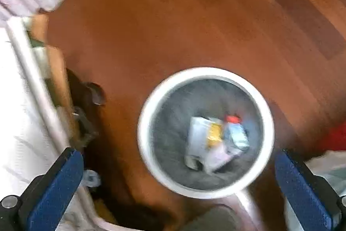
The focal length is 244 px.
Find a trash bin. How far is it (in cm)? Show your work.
Location: (206, 75)
Edge pixels: (172, 192), (238, 75)
Span in the image = sqrt((238 - 172)^2 + (192 - 75)^2) = 134 px
Physical span: about 24.6 cm
Depth = focal length * physical span / span in the image = 244 * 24.6 / 134 = 44.8 cm
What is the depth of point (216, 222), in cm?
53.6
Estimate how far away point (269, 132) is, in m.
0.403
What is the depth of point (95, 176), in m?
0.611
